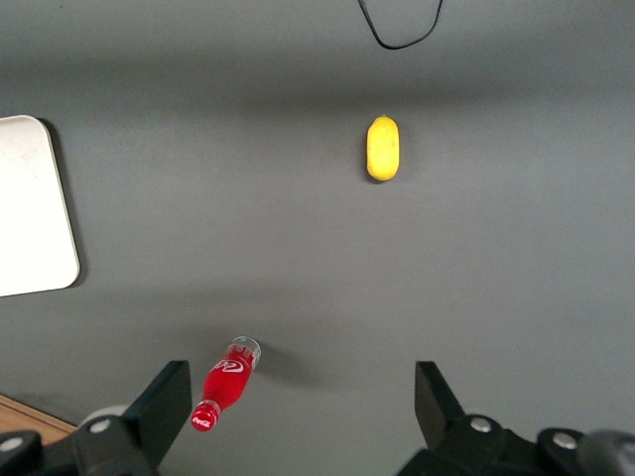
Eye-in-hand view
Looking through the camera, the surface at (324, 189) is about 570 millimetres away.
From the lens, the surface at (292, 460) is about 642 millimetres away.
The image puts the surface at (183, 228) at a depth of 584 millimetres.
The depth of the surface at (465, 201) is 566 millimetres.
The z-distance from the camera to the surface at (238, 450) is 640 millimetres.
The actual distance between the surface at (238, 450) and the surface at (465, 201) is close to 529 millimetres.
